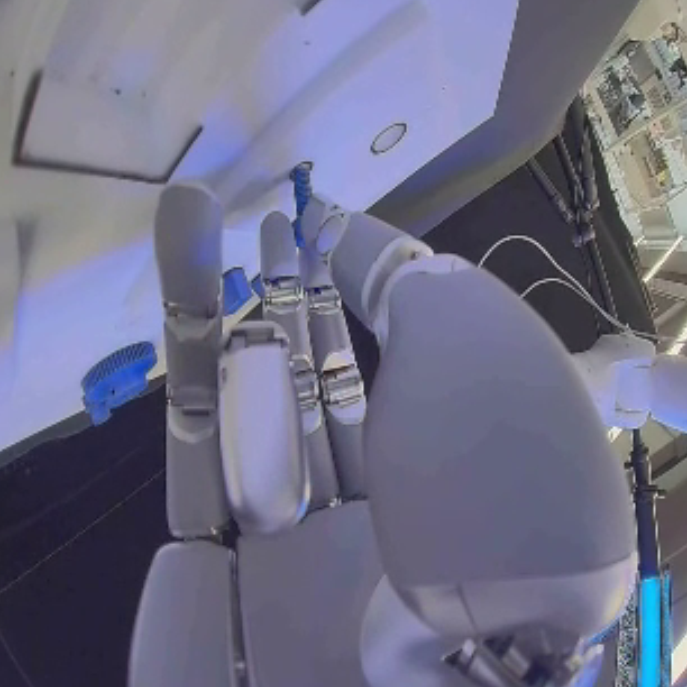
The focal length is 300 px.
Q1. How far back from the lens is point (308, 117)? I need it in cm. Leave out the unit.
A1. 10.3

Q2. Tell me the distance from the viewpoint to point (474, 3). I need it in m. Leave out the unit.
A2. 0.081

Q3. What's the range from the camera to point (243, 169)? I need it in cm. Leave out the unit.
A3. 10.9

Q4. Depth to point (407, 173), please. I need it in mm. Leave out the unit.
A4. 228

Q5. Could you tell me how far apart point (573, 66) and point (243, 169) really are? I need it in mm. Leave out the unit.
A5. 288

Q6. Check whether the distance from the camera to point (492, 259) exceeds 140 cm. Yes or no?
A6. No

